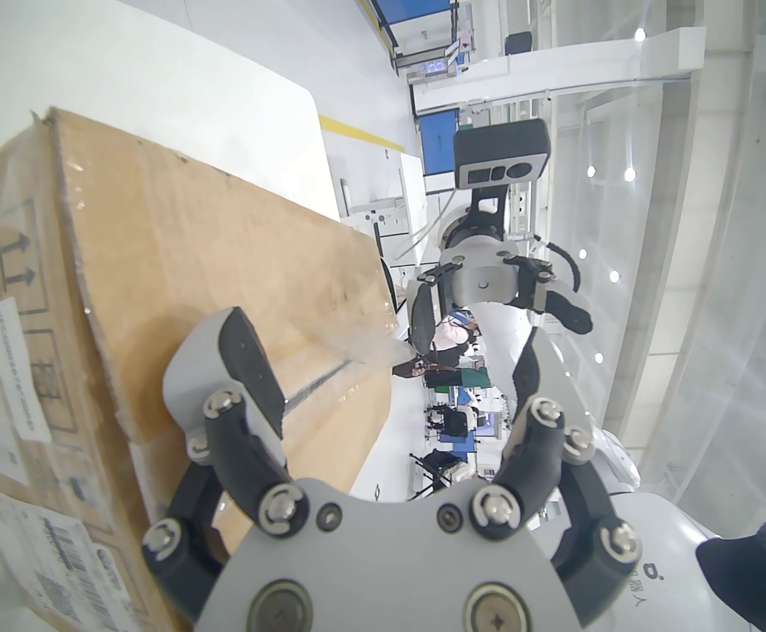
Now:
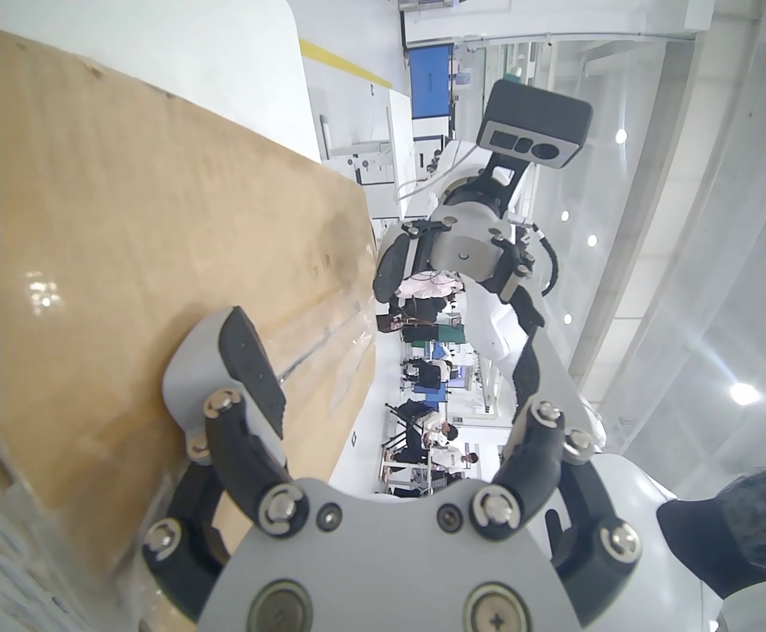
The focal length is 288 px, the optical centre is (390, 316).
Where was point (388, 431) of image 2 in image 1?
[414, 485]
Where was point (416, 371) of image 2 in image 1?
[441, 418]
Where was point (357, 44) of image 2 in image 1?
[372, 116]
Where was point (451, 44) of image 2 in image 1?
[457, 109]
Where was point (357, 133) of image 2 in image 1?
[374, 192]
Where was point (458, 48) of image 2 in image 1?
[464, 111]
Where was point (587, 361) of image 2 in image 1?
[625, 402]
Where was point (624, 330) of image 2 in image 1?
[660, 366]
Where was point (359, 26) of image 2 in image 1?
[373, 101]
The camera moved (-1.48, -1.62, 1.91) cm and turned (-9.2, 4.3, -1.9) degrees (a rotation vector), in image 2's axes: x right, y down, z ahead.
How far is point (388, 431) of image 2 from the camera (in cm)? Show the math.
In image 1: (414, 485)
Lens distortion: small
Without the rotation = (414, 485) rotated by (9.2, -4.3, 1.9) degrees = (387, 428)
Shift in y = 428 − 431 = -3 px, too small to triangulate
Estimated depth ≈ 499.3 cm
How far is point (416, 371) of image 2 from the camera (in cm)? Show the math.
In image 1: (441, 418)
Lens distortion: small
Without the rotation = (441, 418) rotated by (9.2, -4.3, 1.9) degrees = (415, 369)
Shift in y = 369 − 371 = -2 px, too small to triangulate
Estimated depth ≈ 635.9 cm
